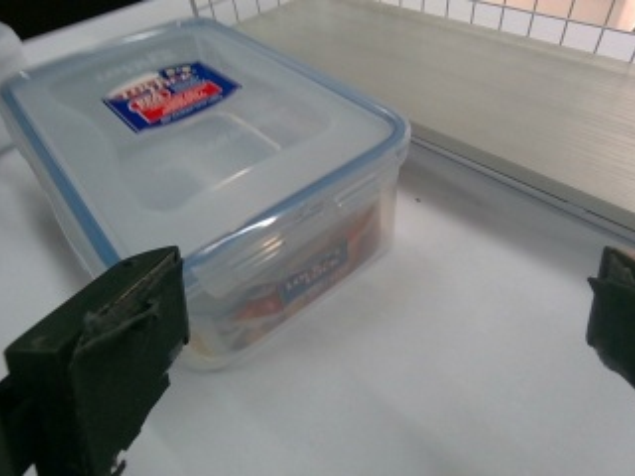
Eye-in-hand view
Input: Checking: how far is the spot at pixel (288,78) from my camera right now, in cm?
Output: About 20.6 centimetres.
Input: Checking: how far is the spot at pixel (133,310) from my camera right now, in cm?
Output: About 7.4 centimetres.
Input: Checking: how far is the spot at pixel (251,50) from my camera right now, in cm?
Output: About 22.3 centimetres.
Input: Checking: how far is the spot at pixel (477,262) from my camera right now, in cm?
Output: About 20.2 centimetres.
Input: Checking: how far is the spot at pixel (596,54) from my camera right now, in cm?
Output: About 29.8 centimetres.
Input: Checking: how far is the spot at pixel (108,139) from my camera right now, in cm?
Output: About 18.4 centimetres.
